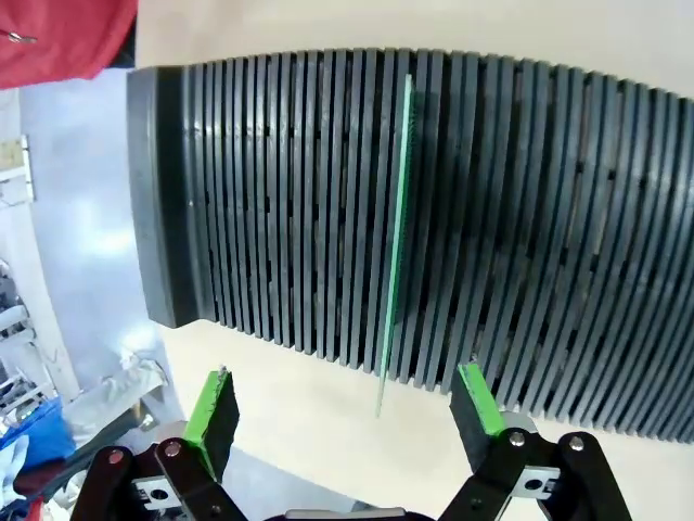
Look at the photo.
Input: Give me the range from the camera to the point at (x=565, y=102). (Unit: mm)
Output: approximately 141 mm
Input: Between the point at (x=526, y=323) and the rack at (x=271, y=194), what's closest to the camera?
Output: the point at (x=526, y=323)
Input: I'm wondering how far the point at (x=542, y=203) is from the rack at (x=271, y=194). (Unit: mm)
Output: approximately 142 mm
Input: Need depth of the point at (x=67, y=440) from the camera. (Unit: mm)
Output: approximately 1541 mm
Input: How far from the point at (x=565, y=102) is the point at (x=67, y=440)? (Unit: mm)
Output: approximately 2312 mm
Input: Find the depth of the point at (x=365, y=261). (Unit: mm)
Output: approximately 206 mm
